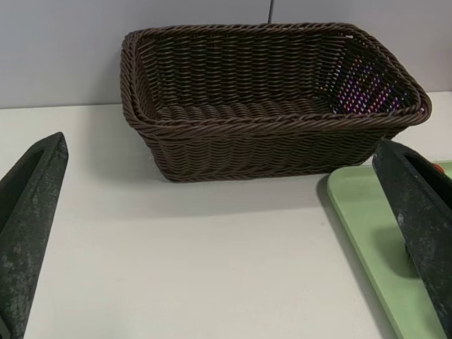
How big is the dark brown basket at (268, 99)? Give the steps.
True size ~ 29.3 cm
Opposite edges: (123, 106), (424, 92)
Apparent size = sqrt((424 - 123)**2 + (106 - 92)**2) = 301 px
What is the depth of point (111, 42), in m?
0.507
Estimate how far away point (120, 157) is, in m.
0.479
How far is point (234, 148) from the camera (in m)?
0.397
